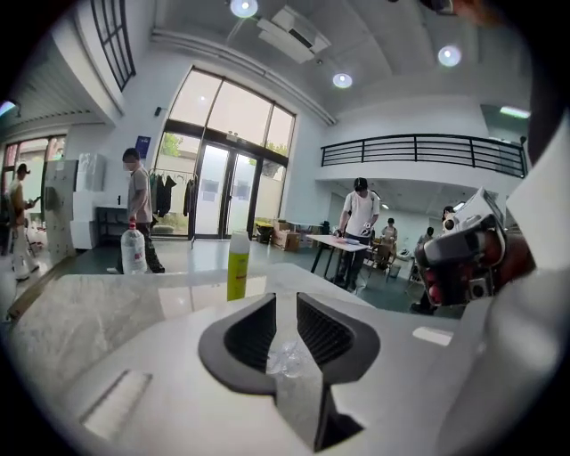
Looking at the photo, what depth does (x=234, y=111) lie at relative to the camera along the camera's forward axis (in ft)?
8.934

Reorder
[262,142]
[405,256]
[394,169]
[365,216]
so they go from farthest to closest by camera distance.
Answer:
[405,256], [262,142], [394,169], [365,216]

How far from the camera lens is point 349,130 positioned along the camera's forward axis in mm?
3638

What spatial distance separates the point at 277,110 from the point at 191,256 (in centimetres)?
465.4

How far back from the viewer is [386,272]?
2.745 metres

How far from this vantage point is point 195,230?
9.379 ft

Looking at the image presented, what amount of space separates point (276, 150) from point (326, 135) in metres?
2.226

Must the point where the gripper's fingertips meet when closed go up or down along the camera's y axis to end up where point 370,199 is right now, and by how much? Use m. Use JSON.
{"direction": "up", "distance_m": 0.461}

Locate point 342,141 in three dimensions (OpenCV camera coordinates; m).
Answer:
(1.967, -2.907, 3.858)

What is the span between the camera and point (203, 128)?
7.815 ft

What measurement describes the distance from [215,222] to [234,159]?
1648 mm

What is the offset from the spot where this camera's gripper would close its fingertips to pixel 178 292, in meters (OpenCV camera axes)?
(-0.358, 0.164, 0.243)

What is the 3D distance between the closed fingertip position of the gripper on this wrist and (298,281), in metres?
0.535

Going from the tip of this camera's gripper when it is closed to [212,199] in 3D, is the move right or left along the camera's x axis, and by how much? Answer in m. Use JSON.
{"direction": "left", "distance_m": 1.726}

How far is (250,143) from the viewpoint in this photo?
316.9cm

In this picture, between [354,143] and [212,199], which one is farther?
[354,143]

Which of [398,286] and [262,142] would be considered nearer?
[398,286]

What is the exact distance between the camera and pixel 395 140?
2.576m

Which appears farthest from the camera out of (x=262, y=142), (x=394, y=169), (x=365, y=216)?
(x=262, y=142)

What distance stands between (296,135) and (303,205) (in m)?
2.277

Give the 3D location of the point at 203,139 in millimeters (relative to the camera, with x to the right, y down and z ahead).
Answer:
(-1829, -2007, 2465)

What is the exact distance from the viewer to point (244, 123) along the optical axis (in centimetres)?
296.7

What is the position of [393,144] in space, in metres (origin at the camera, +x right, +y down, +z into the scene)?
(2.915, -2.211, 2.655)

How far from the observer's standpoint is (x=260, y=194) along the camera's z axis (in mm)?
3747

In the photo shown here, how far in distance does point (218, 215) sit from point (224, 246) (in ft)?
2.585

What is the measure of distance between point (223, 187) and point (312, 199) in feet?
9.631
